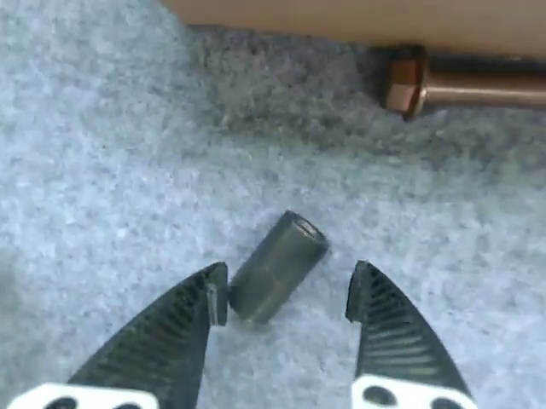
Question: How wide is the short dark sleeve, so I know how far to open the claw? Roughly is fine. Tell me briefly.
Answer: 19 mm

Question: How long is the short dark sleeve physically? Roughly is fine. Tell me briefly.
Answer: Roughly 40 mm.

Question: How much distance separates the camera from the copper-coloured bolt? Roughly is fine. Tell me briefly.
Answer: The depth is 118 mm.

